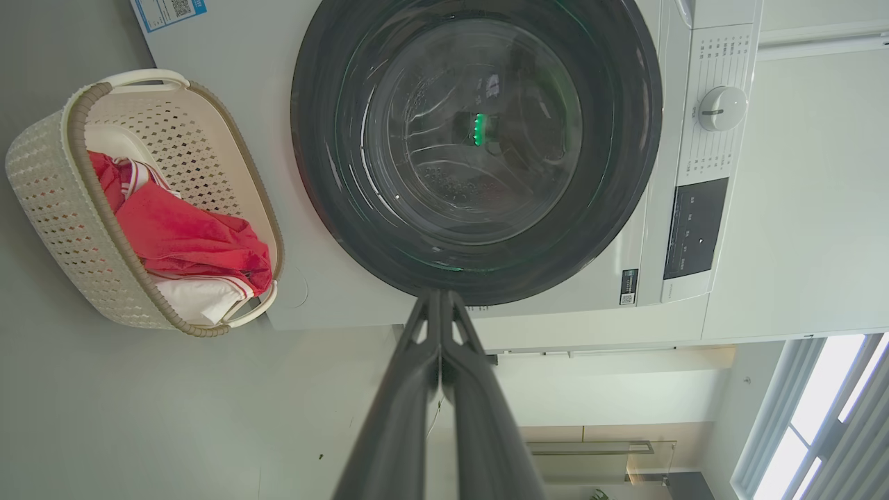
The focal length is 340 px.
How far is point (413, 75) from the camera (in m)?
0.445
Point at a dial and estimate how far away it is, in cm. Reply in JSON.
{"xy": [724, 105], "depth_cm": 36.4}
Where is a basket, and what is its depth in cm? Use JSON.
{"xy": [162, 123], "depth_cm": 42.3}
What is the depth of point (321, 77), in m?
0.407
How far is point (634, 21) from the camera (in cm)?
32.9
